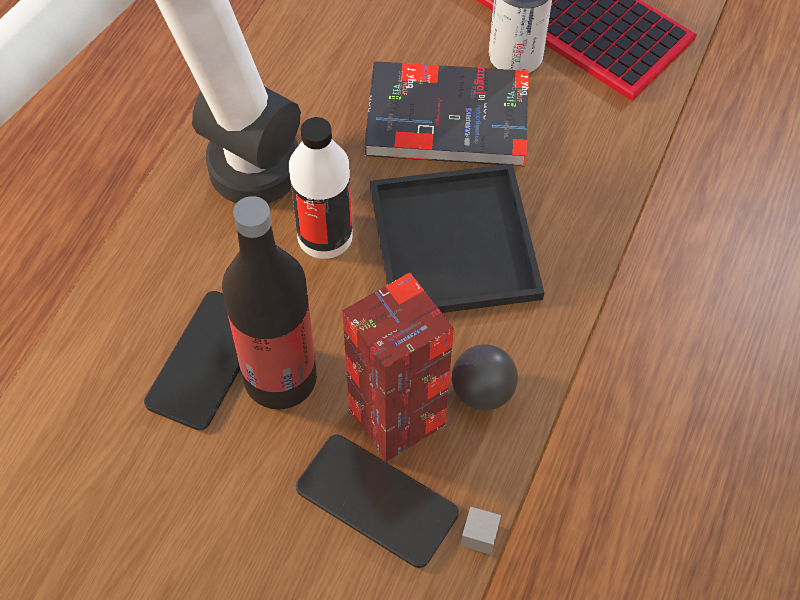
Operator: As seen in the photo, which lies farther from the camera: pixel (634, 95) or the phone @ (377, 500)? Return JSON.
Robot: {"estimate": "pixel (634, 95)"}
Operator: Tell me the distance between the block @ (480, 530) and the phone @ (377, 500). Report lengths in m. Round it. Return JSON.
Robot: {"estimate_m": 0.1}
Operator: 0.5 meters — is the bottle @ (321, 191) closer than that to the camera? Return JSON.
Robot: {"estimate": false}
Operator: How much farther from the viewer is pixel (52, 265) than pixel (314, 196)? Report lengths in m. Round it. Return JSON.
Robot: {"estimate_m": 0.9}
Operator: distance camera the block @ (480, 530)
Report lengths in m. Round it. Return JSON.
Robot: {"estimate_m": 1.2}
